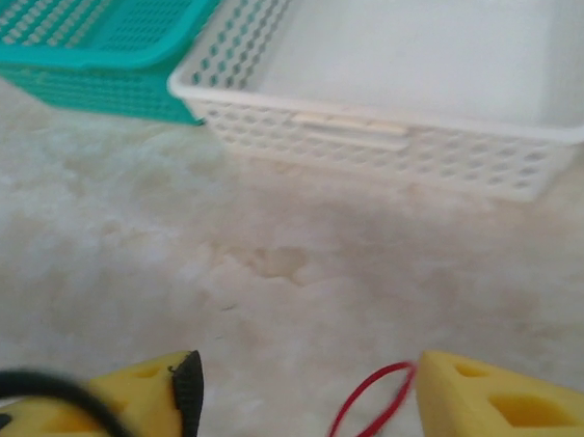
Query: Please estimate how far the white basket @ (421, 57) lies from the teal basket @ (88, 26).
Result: Roughly 14.3 in in a straight line.
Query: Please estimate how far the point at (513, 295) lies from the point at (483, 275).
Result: Roughly 0.8 in in a straight line.
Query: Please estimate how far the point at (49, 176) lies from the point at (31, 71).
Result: Roughly 3.7 in in a straight line.
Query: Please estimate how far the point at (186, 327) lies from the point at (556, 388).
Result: Roughly 9.4 in in a straight line.
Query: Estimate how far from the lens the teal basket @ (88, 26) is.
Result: 18.0 in.
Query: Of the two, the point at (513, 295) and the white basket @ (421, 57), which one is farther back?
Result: The white basket @ (421, 57) is further away.
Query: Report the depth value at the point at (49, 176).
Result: Roughly 14.8 in.
